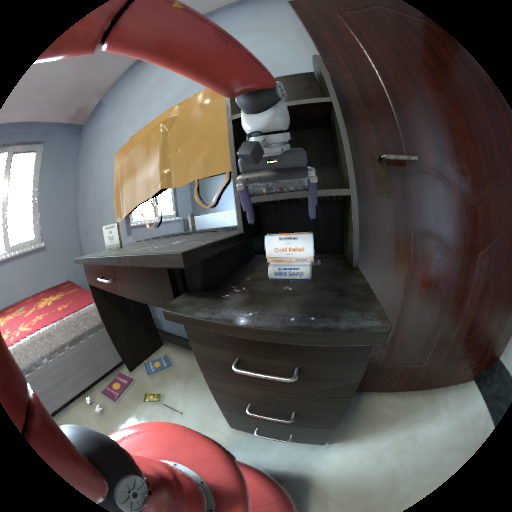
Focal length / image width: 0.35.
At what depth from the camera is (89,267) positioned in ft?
1.810

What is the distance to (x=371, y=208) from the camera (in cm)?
42.3

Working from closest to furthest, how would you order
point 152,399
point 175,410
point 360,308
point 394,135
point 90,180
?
point 360,308
point 394,135
point 175,410
point 152,399
point 90,180

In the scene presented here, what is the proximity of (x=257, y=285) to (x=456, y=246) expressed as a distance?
24.74 inches

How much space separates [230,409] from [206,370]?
0.192 metres

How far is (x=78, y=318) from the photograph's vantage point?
59.1 cm

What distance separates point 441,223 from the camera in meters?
0.313

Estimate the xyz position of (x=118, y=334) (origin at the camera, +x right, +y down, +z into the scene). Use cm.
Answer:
(-80.3, 45.8, 74.7)

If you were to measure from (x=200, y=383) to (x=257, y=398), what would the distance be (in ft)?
2.051

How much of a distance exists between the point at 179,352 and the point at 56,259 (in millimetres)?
1965

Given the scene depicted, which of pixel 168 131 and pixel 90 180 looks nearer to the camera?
pixel 168 131

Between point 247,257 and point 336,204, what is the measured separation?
32.7 cm

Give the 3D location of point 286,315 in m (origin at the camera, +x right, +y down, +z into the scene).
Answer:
(0.043, 0.084, 0.239)

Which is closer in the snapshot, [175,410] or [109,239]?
[109,239]

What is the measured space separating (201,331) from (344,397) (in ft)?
1.080

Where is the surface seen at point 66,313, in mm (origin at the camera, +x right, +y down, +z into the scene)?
(-1072, 325, 549)

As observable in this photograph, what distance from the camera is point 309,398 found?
0.909 ft

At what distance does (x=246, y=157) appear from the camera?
0.194 metres

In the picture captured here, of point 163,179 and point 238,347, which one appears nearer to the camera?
point 238,347

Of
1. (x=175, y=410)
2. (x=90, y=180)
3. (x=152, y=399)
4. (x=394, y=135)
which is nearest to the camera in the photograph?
(x=394, y=135)

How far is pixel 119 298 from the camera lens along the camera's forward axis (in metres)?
0.795

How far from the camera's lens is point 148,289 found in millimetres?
381

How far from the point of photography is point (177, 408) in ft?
1.877
